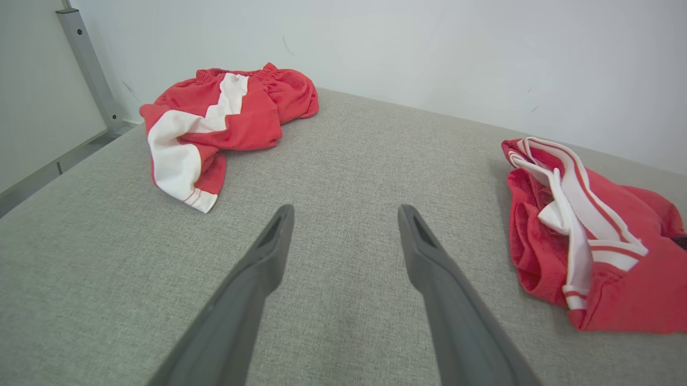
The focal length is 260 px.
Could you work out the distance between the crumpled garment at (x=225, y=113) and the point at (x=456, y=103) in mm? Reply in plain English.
Measured in 3D, the distance from the crumpled garment at (x=225, y=113) to the point at (x=456, y=103) is 513 mm.
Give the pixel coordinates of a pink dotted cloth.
I don't see any pink dotted cloth in this image.
